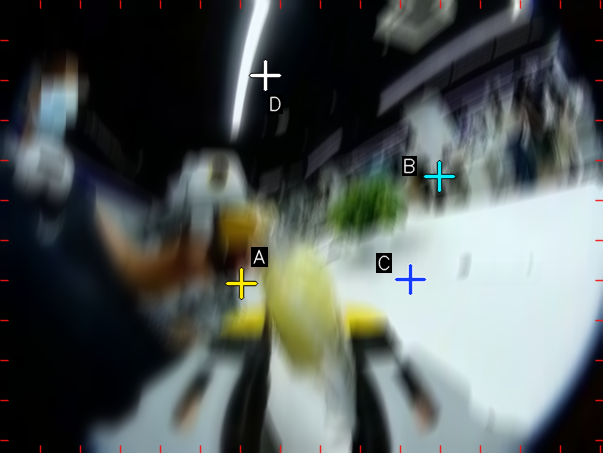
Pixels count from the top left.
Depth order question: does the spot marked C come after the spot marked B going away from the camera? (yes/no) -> no
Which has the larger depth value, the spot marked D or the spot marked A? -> the spot marked D
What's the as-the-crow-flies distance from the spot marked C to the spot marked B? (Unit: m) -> around 4.2 metres
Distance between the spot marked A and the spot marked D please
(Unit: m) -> around 2.4 metres
